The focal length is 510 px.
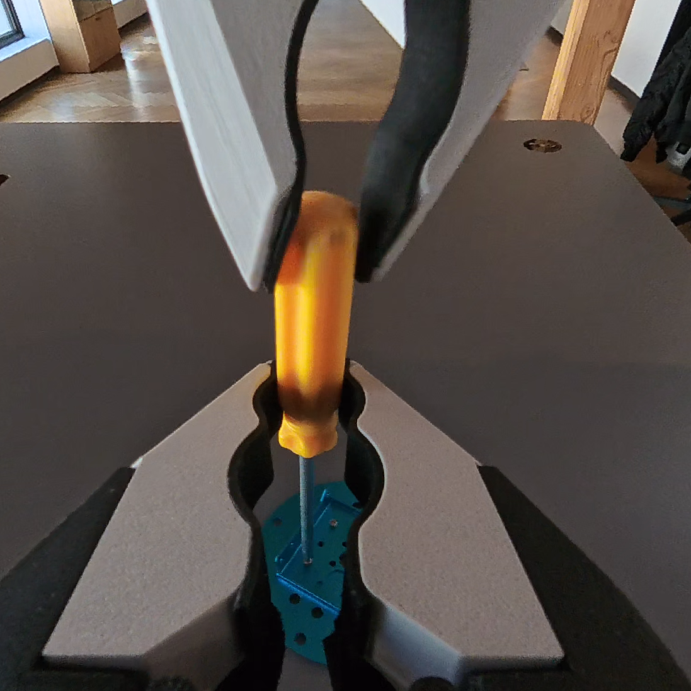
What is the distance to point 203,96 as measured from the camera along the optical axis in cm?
7.6

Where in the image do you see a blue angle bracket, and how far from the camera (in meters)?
(321,593), 0.182 meters

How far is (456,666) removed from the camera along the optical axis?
5.9 centimetres

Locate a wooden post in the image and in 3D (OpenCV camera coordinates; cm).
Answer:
(606, 7), at (96.2, -123.5, 215.9)

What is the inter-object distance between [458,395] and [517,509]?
7.45 inches

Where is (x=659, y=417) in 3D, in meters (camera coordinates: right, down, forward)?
(0.156, 0.038, 0.260)

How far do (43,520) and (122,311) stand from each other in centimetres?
15.6

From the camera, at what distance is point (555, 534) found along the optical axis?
80mm

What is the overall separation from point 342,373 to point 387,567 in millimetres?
59

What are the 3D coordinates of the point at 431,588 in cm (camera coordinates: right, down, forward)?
(1.2, 3.5, 6.9)

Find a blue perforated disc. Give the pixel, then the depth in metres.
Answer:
(308, 642), 0.168 metres

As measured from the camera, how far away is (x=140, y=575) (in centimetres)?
6.9

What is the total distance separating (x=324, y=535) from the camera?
0.202 meters

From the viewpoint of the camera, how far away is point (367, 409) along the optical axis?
112mm

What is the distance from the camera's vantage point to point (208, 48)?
0.071m

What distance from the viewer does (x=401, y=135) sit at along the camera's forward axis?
0.095 meters

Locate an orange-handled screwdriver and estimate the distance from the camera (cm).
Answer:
(312, 320), 10.8 cm

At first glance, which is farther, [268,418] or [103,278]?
[103,278]

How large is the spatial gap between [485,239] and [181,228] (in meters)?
0.238
